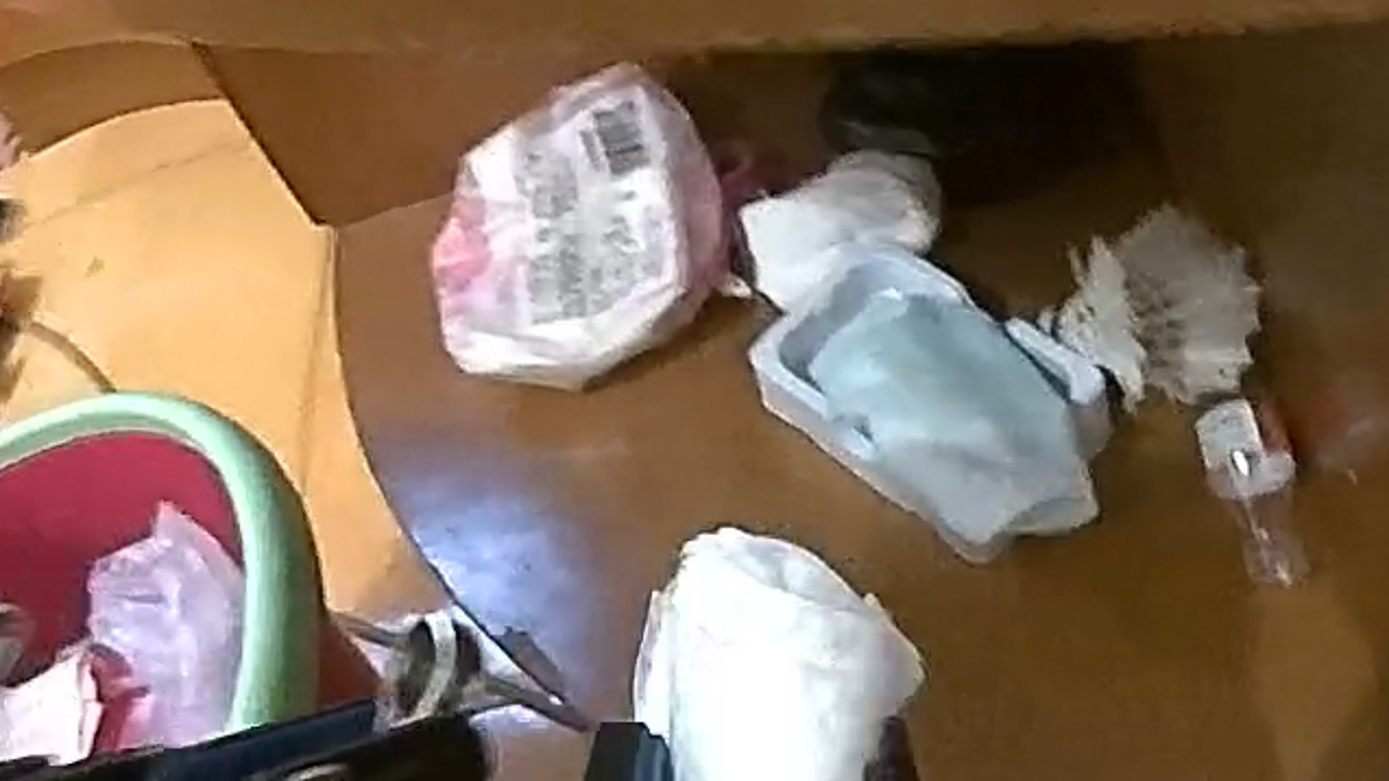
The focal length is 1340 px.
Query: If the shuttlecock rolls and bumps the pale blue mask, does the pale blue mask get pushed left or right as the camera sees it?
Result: Left.
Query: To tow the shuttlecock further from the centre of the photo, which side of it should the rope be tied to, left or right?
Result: Right.
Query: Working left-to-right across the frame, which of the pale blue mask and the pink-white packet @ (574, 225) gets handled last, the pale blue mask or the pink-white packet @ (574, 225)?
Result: The pale blue mask.
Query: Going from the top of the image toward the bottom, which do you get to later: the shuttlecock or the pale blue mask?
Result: The pale blue mask.
